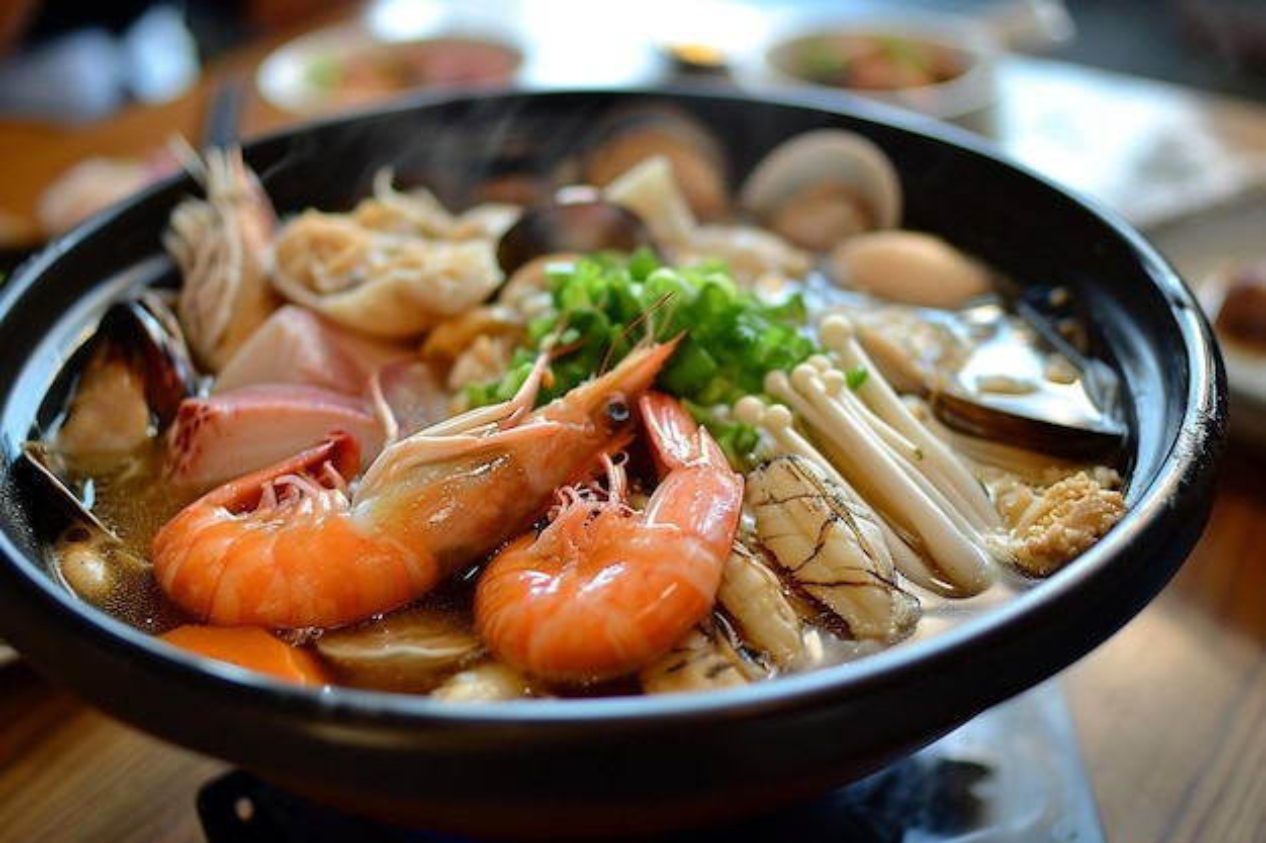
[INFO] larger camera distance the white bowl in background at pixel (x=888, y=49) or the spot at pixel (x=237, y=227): The white bowl in background at pixel (x=888, y=49).
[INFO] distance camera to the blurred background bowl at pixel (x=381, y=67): 757 mm.
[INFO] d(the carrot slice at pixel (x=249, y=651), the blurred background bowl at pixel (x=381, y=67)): 435 mm.
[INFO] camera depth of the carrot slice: 367 mm.
